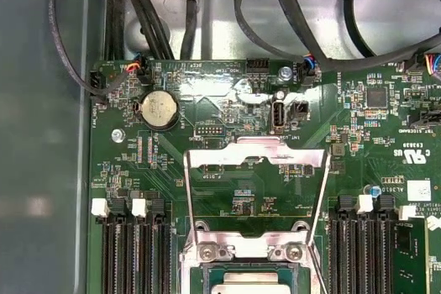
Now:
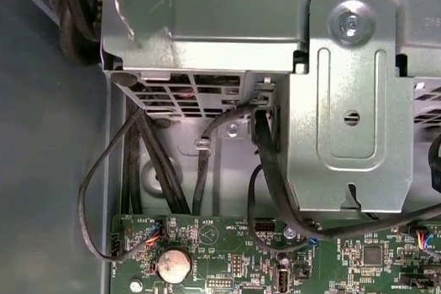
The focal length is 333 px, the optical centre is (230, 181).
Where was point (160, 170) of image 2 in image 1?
[145, 17]
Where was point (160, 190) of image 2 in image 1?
[145, 45]
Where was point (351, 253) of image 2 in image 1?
[353, 95]
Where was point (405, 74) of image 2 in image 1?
out of view
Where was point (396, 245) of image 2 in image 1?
[403, 86]
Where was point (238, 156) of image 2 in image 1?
[228, 8]
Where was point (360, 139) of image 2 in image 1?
out of view
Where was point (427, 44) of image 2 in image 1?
out of view
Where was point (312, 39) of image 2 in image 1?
out of view
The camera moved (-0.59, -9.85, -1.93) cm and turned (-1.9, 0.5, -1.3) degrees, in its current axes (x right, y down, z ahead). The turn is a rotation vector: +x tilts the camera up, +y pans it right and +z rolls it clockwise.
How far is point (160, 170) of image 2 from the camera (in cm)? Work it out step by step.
Match in image 1: (145, 17)
Lens distortion: small
Corrected for the turn = (145, 17) rotated by (1.9, -0.5, 1.3) degrees = (144, 1)
Disparity in y = 1 - 170 = -169 px
Pixels from centre = 1 - 181 = -180 px
Depth = (focal length * move down - pixels from centre * move ahead) / disparity = (333 * (-9.85) - (-180) * (-1.93)) / (-169) = (-3280.05 - 347.4) / (-169) = -3627.45 / (-169) = 21.5 cm
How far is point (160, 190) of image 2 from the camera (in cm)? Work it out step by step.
Match in image 1: (145, 45)
Lens distortion: small
Corrected for the turn = (145, 45) rotated by (1.9, -0.5, 1.3) degrees = (144, 30)
Disparity in y = 30 - 190 = -160 px
Pixels from centre = 30 - 181 = -151 px
Depth = (focal length * move down - pixels from centre * move ahead) / disparity = (333 * (-9.85) - (-151) * (-1.93)) / (-160) = (-3280.05 - 291.43) / (-160) = -3571.48 / (-160) = 22.3 cm
